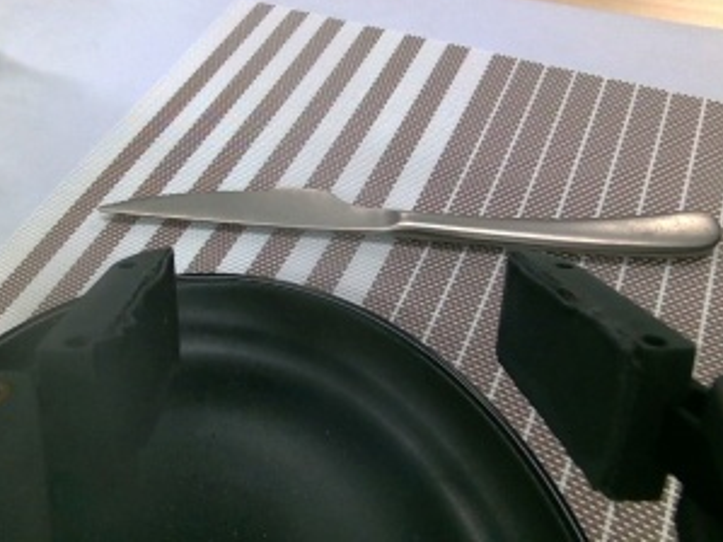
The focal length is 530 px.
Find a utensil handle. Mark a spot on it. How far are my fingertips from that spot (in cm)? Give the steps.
Where the fingertips would meet: at (335, 280), depth: about 11.2 cm
Utensil handle: at (673, 233), depth: about 18.0 cm
Ahead = object depth - fingertip depth = 18.0 - 11.2 = 6.8 cm
Right of the fingertips: about 12.2 cm
Down from the fingertips: about -1.2 cm
Straight-line distance = sqrt(ahead^2 + right^2 + down^2) = sqrt(6.8^2 + 12.2^2 + (-1.2)^2) = 14.0 cm
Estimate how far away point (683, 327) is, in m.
0.166
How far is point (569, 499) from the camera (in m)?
0.145
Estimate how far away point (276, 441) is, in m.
0.156
